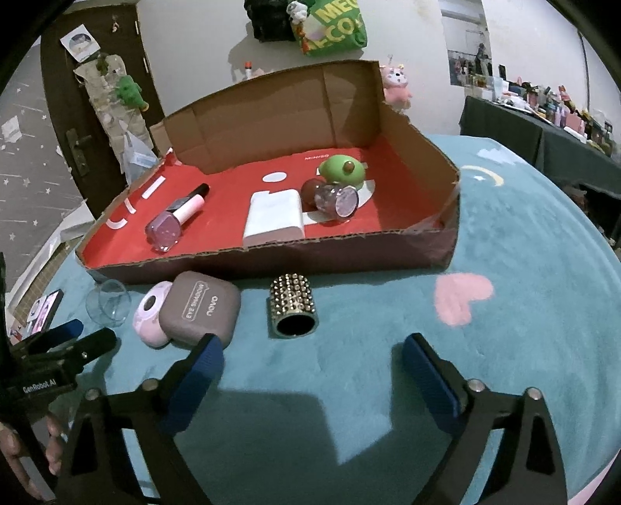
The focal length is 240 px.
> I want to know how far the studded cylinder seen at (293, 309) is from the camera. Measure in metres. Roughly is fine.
About 0.12 meters.
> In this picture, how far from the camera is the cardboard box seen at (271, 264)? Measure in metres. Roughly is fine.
About 0.15 meters.
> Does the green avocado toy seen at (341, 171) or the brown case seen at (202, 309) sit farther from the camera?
The green avocado toy.
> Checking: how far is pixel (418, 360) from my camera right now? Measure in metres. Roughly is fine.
About 0.09 meters.
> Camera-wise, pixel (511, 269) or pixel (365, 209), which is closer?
Pixel (511, 269).
